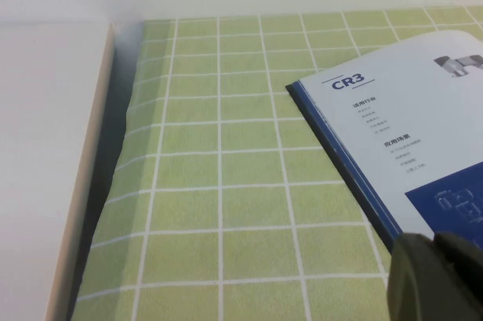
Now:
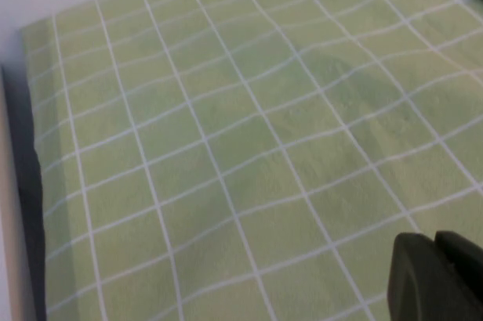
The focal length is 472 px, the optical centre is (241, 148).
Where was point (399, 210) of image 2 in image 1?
hidden
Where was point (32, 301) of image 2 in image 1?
[77, 234]
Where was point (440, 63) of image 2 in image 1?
out of view
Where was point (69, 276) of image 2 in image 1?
[122, 220]
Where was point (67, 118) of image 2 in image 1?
[164, 97]
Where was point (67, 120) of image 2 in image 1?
[163, 98]
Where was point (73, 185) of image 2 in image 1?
[150, 149]
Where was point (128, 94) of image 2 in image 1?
[222, 94]
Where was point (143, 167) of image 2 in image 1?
[216, 153]
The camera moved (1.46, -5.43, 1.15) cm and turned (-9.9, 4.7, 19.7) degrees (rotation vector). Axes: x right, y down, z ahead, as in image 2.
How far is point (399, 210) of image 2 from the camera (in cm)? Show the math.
Match in image 1: hidden, so can't triangulate
Depth by eye ~ 25.7 cm
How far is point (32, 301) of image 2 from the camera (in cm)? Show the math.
Match in image 1: (77, 234)
Lens distortion: small
Without the rotation = (77, 234) rotated by (9.9, -4.7, -19.7) degrees = (63, 211)
Disparity in y = 211 - 301 = -90 px
Pixels from centre = 211 - 148 = 63 px
Depth = (focal length * move down - pixels from centre * move ahead) / disparity = (472 * (-5.43) - 63 * 1.15) / (-90) = (-2562.96 - 72.45) / (-90) = -2635.41 / (-90) = 29.3 cm
